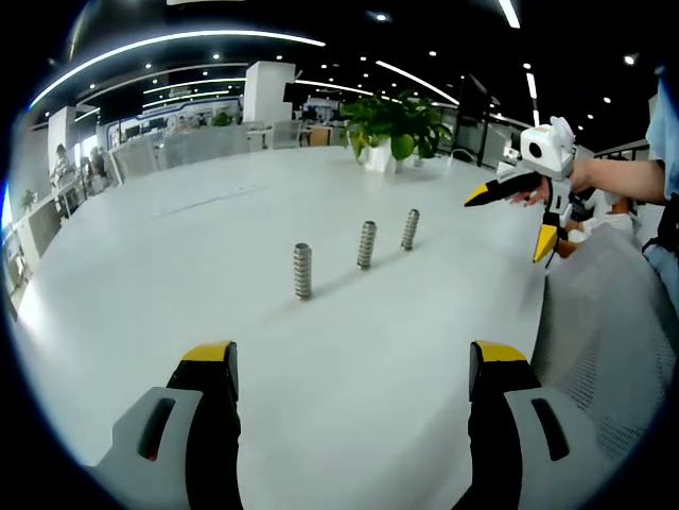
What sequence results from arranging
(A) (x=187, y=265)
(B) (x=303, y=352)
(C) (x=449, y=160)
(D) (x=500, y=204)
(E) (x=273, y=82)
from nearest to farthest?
1. (B) (x=303, y=352)
2. (A) (x=187, y=265)
3. (D) (x=500, y=204)
4. (C) (x=449, y=160)
5. (E) (x=273, y=82)

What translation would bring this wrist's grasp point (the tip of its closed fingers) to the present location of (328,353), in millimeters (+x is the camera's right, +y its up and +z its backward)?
(-19, -25, -50)

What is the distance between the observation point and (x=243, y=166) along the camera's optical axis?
69.8 centimetres

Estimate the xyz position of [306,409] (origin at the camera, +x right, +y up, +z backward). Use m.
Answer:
(-0.028, -0.109, -0.122)

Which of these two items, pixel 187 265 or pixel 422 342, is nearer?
pixel 422 342

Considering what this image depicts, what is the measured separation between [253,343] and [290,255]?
13.2 centimetres

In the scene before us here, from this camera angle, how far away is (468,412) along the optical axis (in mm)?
118

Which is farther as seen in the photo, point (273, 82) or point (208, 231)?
point (273, 82)

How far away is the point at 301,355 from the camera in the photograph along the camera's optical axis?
0.161 meters

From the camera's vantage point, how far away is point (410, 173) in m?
0.780

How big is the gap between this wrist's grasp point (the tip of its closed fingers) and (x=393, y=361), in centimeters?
6.6

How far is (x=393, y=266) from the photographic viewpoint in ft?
0.907

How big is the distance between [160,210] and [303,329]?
44.0 cm

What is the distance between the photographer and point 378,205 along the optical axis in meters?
0.450

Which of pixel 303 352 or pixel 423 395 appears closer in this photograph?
pixel 423 395

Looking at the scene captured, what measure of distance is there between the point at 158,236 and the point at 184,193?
0.230 meters

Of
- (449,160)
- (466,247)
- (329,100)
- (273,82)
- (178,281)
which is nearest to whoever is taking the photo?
(178,281)

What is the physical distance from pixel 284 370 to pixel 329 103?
6296 millimetres

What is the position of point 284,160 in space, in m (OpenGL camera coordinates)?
(-0.242, 0.336, -0.795)

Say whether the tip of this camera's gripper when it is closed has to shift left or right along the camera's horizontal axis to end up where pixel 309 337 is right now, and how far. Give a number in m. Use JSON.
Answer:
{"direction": "left", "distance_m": 0.036}

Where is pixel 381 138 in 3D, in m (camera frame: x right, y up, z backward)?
(0.106, 0.346, -0.644)

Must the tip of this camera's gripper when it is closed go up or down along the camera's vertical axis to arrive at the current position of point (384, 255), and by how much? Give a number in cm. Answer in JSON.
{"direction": "up", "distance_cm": 4.9}

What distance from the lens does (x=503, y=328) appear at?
0.626 ft

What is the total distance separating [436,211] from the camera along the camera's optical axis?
460mm

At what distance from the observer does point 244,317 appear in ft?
0.606

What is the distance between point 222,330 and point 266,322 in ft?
0.141

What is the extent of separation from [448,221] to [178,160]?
43.03 inches
